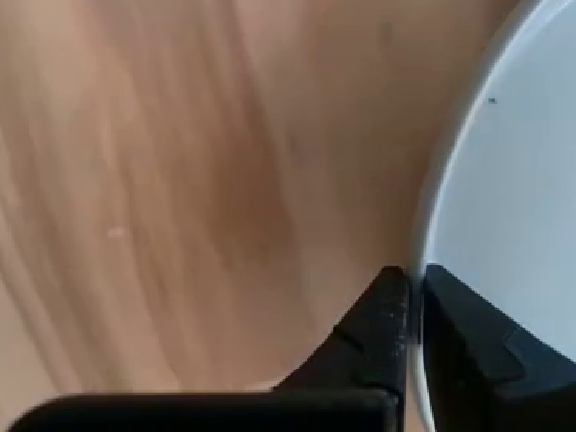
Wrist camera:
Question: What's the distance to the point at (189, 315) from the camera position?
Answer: Roughly 13.0 cm.

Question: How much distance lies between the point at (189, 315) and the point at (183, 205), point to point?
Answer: Around 2.8 cm, point to point.

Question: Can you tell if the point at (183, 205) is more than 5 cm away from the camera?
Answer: yep

